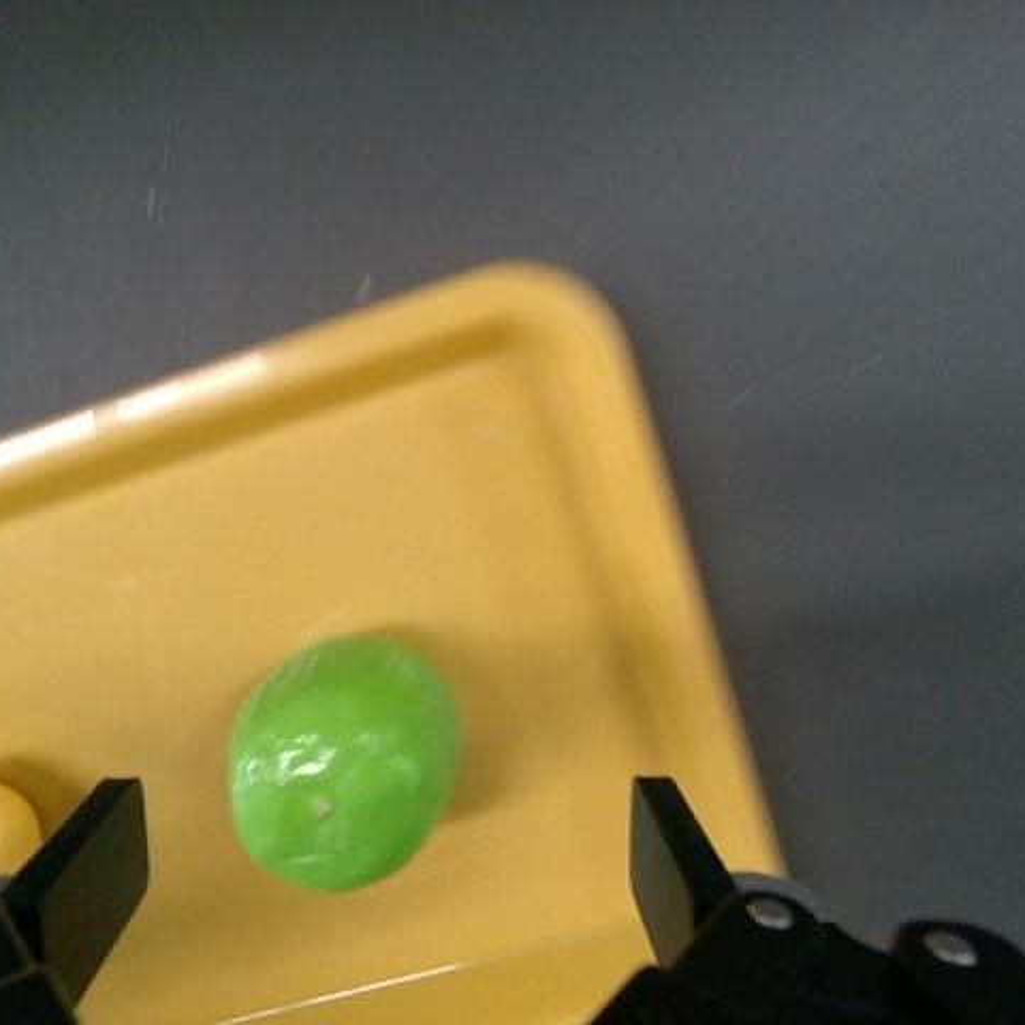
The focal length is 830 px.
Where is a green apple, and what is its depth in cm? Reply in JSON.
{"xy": [347, 737], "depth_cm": 21.8}
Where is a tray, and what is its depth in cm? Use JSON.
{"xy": [48, 613], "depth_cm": 30.5}
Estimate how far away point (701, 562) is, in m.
0.29
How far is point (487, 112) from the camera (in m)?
0.28
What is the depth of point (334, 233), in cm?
28.4
